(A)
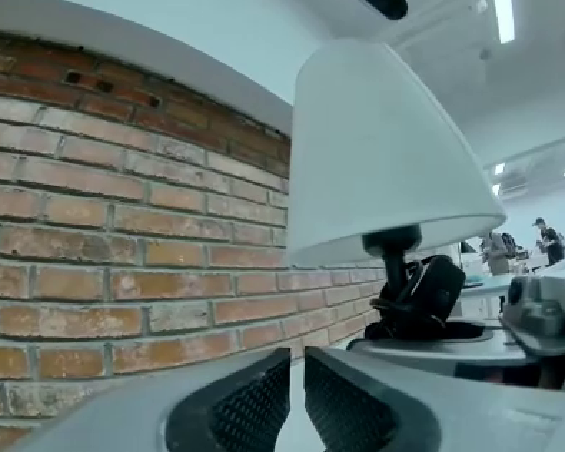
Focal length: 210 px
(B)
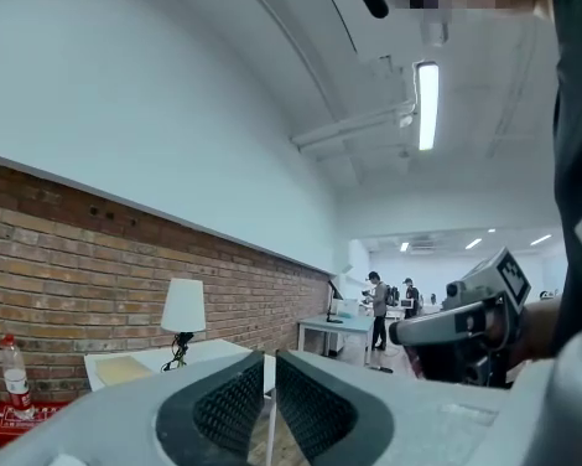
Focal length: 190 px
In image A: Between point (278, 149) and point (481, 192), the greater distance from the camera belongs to point (278, 149).
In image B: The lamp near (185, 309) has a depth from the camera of 0.518 m.
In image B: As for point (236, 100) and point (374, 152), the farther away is point (374, 152).
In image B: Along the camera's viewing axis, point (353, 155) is 2.688 m out.
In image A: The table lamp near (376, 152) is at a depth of 0.116 m.
